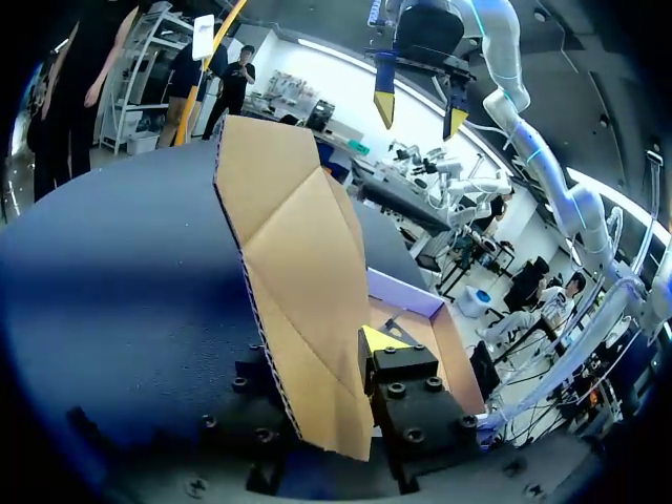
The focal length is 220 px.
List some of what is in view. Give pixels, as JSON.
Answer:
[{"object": "lid", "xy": [299, 273]}]

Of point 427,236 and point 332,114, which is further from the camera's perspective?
point 332,114

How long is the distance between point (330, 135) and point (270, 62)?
233.6 cm

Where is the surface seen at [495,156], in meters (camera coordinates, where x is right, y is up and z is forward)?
(3.786, 2.160, 4.043)

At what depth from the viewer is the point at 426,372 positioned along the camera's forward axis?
0.068 m

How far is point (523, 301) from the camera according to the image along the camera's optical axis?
1972mm

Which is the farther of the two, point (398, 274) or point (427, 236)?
point (427, 236)

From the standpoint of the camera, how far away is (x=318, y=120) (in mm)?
3813

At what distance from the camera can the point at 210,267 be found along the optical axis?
20.9 cm

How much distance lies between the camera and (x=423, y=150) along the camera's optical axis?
172.57 inches

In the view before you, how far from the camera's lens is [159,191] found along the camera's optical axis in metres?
0.256

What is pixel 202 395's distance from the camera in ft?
0.349

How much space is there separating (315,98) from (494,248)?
4.307 metres

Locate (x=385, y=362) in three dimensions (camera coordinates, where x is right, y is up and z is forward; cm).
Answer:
(1.7, -4.2, 7.2)

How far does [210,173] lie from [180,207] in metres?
0.166

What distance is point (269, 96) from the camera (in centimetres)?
385.6

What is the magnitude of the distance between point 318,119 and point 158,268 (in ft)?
14.446

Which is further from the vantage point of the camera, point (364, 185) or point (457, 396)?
point (364, 185)
